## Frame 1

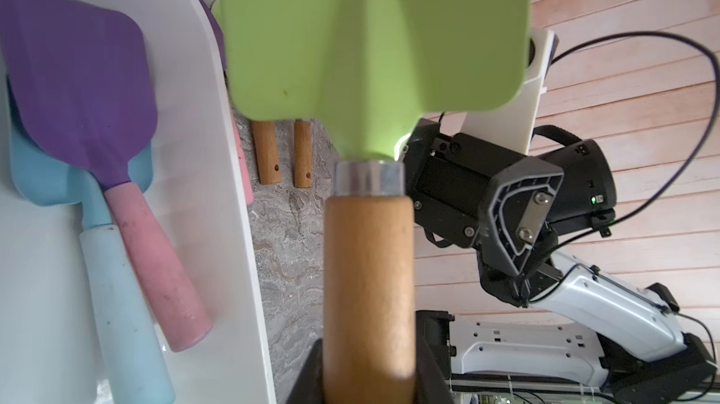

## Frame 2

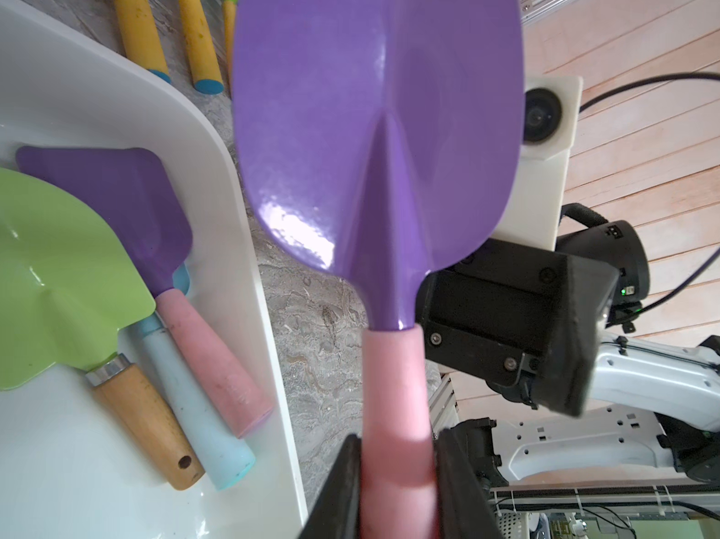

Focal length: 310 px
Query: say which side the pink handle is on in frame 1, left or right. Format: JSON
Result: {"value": "left"}
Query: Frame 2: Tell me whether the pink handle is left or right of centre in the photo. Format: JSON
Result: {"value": "left"}
